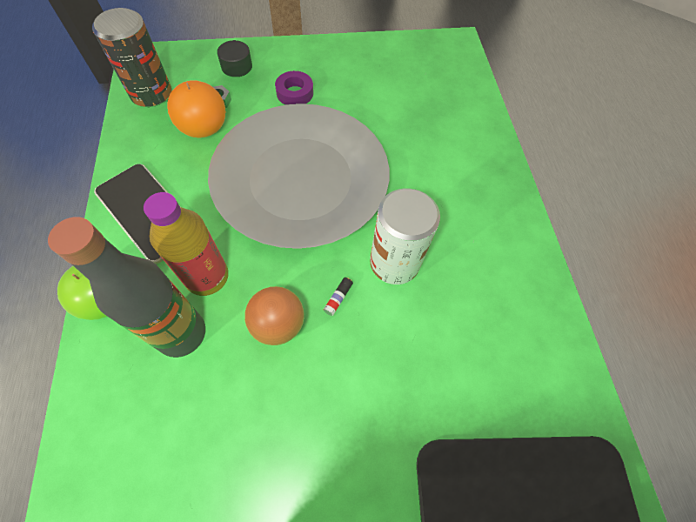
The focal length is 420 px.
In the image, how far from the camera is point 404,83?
699mm

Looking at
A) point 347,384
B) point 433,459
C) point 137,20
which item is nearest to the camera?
point 433,459

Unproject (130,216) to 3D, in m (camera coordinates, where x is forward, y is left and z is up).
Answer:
(0.557, 0.291, 0.060)

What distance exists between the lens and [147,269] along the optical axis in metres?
0.361

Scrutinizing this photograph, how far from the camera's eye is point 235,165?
1.957 ft

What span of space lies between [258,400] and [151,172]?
14.33 inches

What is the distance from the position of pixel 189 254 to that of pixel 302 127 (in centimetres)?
30.1

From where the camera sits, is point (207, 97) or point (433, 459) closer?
point (433, 459)

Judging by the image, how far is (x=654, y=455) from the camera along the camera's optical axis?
119.2 centimetres

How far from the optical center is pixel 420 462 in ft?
1.419

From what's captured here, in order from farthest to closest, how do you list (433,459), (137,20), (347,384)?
(137,20) > (347,384) > (433,459)

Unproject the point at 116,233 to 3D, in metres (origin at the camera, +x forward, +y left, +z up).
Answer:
(0.554, 0.309, 0.037)

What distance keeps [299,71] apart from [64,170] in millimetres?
1344

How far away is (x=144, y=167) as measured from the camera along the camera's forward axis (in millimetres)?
594

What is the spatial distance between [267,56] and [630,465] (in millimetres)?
772

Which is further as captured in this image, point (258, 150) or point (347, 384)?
point (258, 150)

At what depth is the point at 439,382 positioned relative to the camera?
0.480m

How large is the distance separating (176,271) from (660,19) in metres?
2.721

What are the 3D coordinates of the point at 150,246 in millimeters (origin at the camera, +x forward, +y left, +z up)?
(537, 255, 19)

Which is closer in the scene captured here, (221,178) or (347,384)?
(347,384)

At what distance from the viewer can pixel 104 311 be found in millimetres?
356

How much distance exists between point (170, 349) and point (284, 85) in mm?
439

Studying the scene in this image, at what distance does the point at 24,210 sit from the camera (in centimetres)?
149.3
